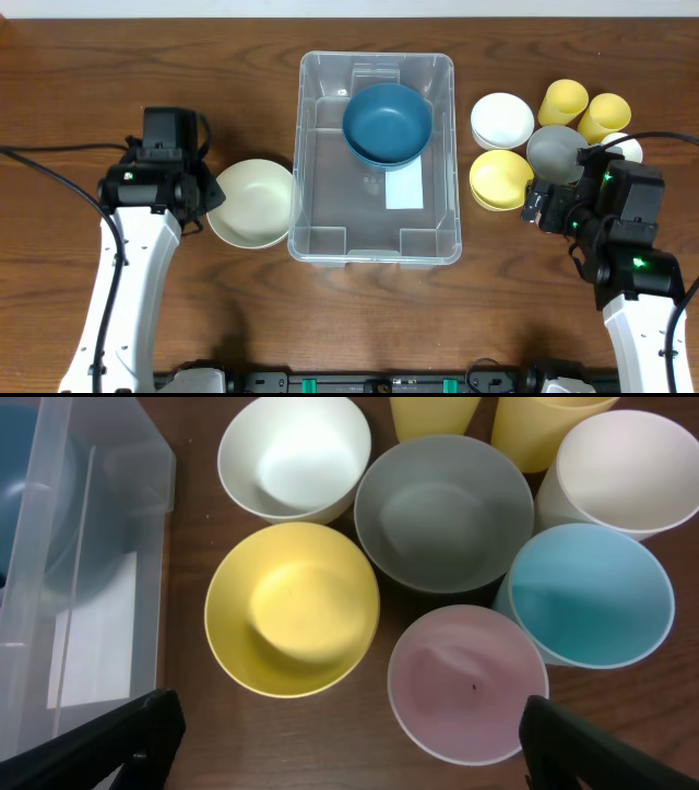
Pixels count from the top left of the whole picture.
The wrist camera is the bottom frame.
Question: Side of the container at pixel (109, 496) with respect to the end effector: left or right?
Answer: Left.

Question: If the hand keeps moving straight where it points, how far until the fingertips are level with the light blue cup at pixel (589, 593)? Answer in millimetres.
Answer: 134 millimetres from the fingertips.

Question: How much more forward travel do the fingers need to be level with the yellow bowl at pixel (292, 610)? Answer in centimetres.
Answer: About 17.5 centimetres.

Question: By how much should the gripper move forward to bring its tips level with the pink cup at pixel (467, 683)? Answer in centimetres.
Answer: Something like 12.7 centimetres.

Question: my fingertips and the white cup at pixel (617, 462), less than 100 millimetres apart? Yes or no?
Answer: No.

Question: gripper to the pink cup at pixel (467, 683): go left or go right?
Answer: Should be right.

